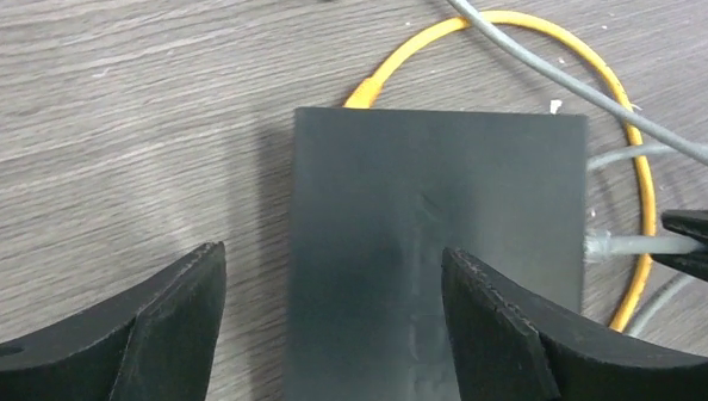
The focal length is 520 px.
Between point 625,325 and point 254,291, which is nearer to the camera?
point 254,291

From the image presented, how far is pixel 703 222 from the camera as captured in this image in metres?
0.185

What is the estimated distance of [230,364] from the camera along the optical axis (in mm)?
199

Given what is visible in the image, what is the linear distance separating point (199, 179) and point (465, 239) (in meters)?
0.103

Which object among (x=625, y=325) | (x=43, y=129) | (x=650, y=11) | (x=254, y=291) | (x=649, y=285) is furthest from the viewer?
(x=650, y=11)

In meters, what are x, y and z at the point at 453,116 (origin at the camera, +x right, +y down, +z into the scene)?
(0.033, -0.028, 0.172)

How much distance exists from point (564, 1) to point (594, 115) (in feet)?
0.220

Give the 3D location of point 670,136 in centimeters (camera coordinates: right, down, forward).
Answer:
(18.8, -3.8, 30.9)

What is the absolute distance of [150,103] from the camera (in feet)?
0.636

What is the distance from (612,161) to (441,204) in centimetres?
17.4

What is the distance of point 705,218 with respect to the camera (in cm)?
18.6

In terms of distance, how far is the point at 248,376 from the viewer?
7.92 inches

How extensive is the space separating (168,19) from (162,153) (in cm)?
5.3

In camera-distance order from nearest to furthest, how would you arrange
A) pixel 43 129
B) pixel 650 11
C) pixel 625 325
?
pixel 43 129, pixel 625 325, pixel 650 11

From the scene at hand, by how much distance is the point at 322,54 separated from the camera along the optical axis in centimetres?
22.7

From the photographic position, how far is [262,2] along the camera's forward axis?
0.712 feet

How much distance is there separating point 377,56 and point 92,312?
180 mm

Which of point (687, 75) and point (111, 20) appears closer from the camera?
point (111, 20)

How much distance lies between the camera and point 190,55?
202 millimetres

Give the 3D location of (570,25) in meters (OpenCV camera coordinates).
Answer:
(0.123, -0.100, 0.295)

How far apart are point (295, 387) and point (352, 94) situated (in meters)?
0.122

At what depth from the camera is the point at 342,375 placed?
0.173 meters

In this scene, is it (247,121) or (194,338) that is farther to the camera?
(247,121)
